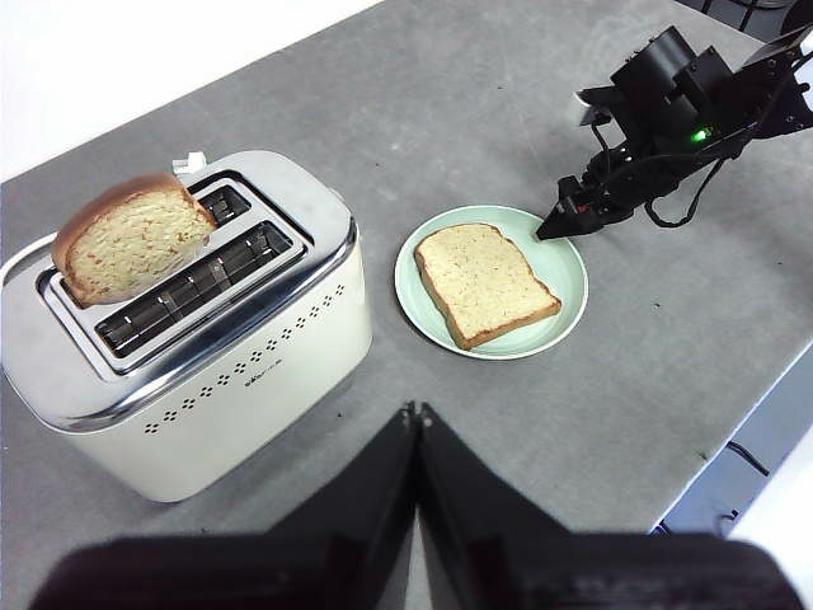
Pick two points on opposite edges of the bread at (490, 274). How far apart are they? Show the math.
Physical size ≈ 10.8 cm
Opposite edges: (437, 304), (523, 257)
Apparent size = √((523 − 437)² + (304 − 257)²) = 98 px
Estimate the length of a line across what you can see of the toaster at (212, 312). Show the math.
Physical size ≈ 24.3 cm
Opposite edges: (44, 425), (352, 219)
Apparent size = √((352 − 44)² + (425 − 219)²) = 371 px
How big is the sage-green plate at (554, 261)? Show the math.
Physical size ≈ 20.5 cm
Opposite edges: (395, 282), (587, 282)
Apparent size = 587 − 395 = 192 px
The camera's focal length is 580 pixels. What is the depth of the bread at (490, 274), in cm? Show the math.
Distance = focal length × physical size / apparent size = 580 × 10.8 / 98 = 63.9 cm
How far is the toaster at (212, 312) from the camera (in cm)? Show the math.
Distance = focal length × physical size / apparent size = 580 × 24.3 / 371 = 38.0 cm
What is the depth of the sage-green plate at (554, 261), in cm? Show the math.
Distance = focal length × physical size / apparent size = 580 × 20.5 / 192 = 61.9 cm
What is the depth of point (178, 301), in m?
0.410
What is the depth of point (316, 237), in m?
0.428
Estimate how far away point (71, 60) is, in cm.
68.6
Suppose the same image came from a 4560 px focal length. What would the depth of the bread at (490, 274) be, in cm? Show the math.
Distance = focal length × physical size / apparent size = 4560 × 10.8 / 98 = 502.5 cm
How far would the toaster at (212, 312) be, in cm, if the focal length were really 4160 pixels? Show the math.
Distance = focal length × physical size / apparent size = 4160 × 24.3 / 371 = 272.5 cm
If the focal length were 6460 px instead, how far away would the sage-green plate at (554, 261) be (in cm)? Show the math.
Distance = focal length × physical size / apparent size = 6460 × 20.5 / 192 = 689.7 cm
